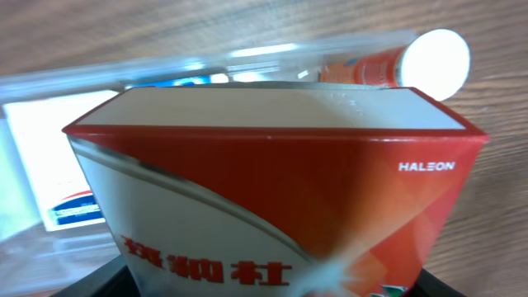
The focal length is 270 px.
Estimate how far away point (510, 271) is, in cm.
35.4
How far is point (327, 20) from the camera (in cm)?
25.4
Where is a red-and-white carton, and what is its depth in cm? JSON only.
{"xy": [272, 190], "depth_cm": 4.9}
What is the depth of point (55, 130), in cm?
20.7
